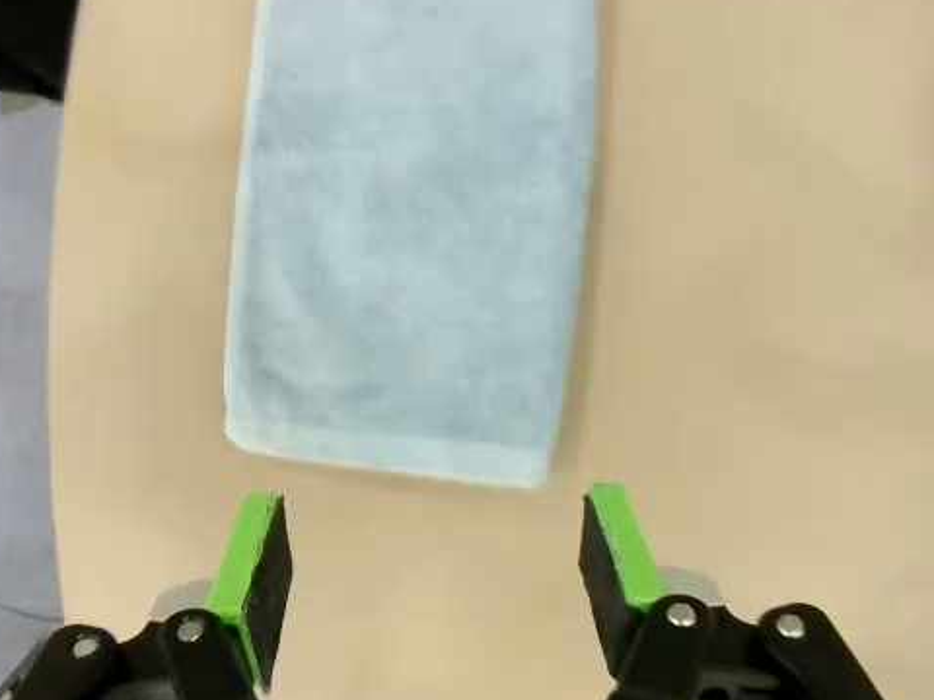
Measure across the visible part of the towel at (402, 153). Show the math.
Real size ≈ 17.8 cm
Opposite edges: (244, 138), (589, 172)
Size in pixels = √((589 - 244)² + (172 - 138)²) = 347 px
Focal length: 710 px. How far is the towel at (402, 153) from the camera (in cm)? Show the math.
Depth = focal length × real size / size in pixels = 710 × 17.8 / 347 = 36.4 cm
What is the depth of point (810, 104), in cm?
31.2
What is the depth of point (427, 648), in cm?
37.0
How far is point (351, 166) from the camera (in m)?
0.35
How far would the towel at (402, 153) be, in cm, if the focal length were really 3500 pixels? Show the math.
Depth = focal length × real size / size in pixels = 3500 × 17.8 / 347 = 179.5 cm
